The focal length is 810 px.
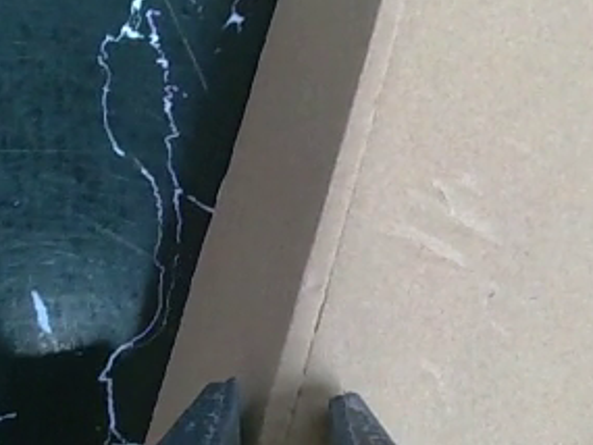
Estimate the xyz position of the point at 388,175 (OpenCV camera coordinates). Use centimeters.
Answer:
(1.7, -0.9, 15.6)

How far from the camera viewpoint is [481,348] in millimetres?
161

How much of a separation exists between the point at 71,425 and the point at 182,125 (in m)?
0.077

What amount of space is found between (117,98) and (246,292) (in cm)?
6.2

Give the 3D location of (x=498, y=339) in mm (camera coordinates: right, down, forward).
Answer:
(41, 24, 163)

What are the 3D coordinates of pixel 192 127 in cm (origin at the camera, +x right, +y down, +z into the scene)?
(-2.6, -2.3, 20.4)

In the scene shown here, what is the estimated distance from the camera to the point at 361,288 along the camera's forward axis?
15.0 centimetres

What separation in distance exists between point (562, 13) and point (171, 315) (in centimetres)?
11.2

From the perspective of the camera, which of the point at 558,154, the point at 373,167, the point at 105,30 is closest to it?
the point at 373,167

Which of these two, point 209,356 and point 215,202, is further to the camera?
point 215,202

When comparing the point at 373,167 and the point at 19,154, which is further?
the point at 19,154

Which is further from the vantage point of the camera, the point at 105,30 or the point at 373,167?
the point at 105,30

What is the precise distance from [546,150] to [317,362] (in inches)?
2.77

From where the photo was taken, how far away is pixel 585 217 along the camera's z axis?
178 mm

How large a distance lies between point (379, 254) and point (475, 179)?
0.091ft

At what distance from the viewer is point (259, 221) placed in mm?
173

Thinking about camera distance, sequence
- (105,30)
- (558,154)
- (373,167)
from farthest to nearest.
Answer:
1. (105,30)
2. (558,154)
3. (373,167)

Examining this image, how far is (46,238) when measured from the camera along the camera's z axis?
7.32 inches

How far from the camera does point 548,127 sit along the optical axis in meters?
0.175

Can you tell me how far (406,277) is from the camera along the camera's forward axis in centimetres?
15.5

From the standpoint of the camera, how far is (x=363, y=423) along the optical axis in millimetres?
121

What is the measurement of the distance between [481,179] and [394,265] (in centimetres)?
2.8

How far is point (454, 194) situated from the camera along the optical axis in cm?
16.2
